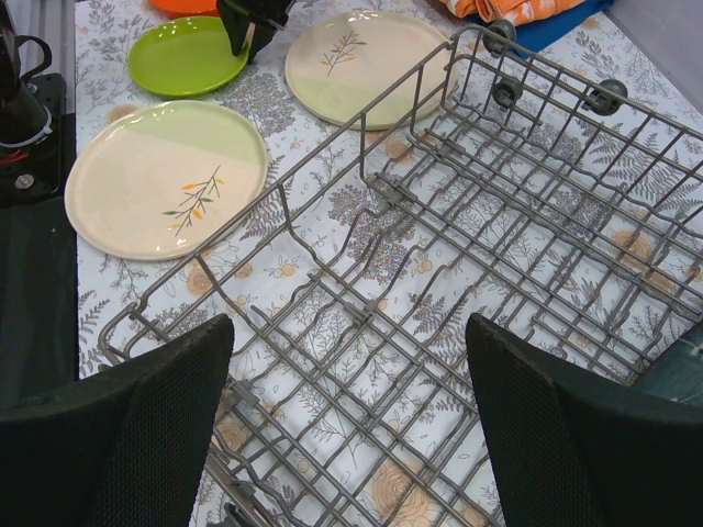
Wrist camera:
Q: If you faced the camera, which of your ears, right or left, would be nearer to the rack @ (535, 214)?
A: left
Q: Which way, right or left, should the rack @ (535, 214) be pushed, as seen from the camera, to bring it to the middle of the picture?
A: left
